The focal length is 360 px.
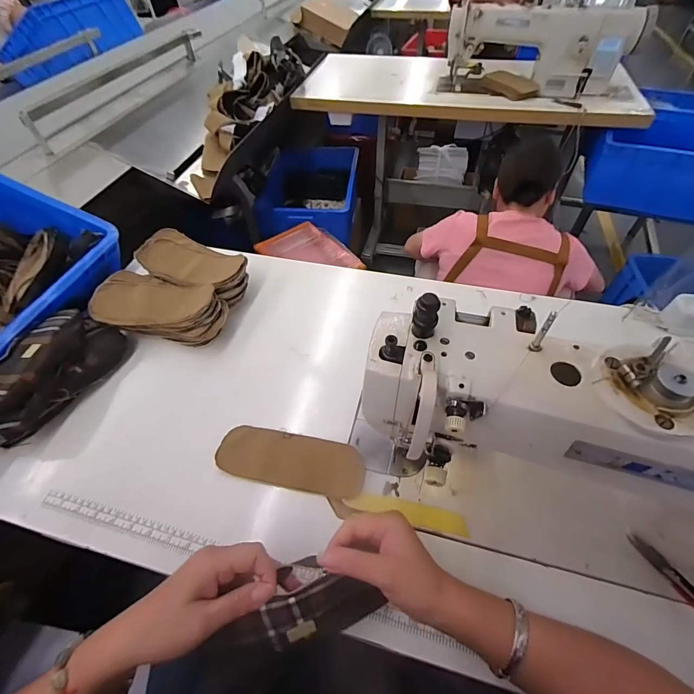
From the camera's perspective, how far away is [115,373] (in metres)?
0.555

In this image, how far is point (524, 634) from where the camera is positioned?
297 millimetres

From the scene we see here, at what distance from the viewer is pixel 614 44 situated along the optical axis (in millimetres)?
1044

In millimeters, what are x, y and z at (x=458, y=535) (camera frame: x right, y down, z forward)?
(126, 213, 409)

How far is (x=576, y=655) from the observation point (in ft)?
0.975

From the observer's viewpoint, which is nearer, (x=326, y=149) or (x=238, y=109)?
(x=238, y=109)

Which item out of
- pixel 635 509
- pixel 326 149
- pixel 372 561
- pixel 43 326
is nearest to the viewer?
pixel 372 561

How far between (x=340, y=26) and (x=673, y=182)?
156.3cm

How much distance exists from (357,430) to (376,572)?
19.1 centimetres

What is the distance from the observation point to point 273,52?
120.1 centimetres

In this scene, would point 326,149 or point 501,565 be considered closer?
point 501,565

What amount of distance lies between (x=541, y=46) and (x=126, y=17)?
164.7cm

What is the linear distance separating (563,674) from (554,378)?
0.801 feet

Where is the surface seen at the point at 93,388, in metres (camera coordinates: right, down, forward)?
(-0.372, 0.062, 0.530)

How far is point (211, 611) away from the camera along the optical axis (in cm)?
28.9

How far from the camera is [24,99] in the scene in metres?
0.839

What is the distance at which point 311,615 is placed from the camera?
322 millimetres

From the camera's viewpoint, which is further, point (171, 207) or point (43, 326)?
point (171, 207)

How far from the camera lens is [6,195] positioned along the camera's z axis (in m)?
0.620

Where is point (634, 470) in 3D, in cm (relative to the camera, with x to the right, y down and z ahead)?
(21.2, 9.1, 26.6)

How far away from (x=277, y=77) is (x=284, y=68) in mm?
41

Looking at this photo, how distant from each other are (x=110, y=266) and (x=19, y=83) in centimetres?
131.4

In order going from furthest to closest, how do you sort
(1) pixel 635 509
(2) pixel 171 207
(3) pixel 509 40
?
(2) pixel 171 207 > (3) pixel 509 40 > (1) pixel 635 509
